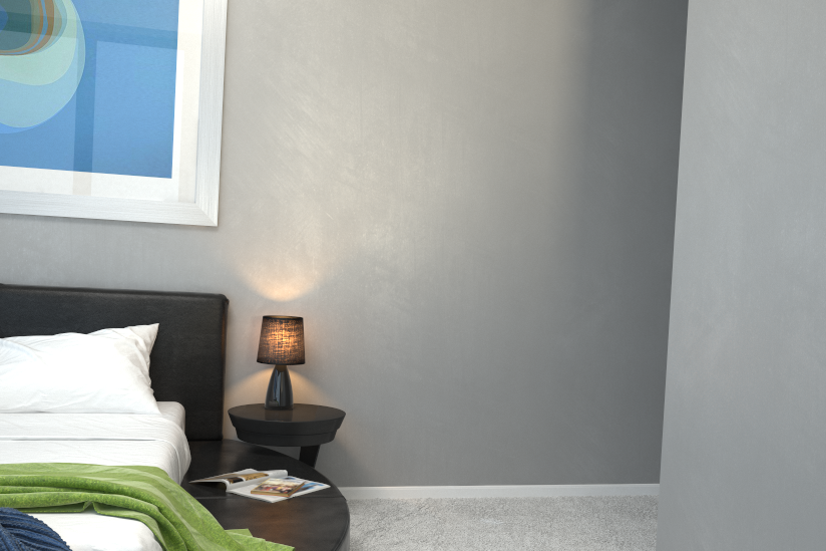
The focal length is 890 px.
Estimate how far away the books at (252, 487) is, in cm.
315.3
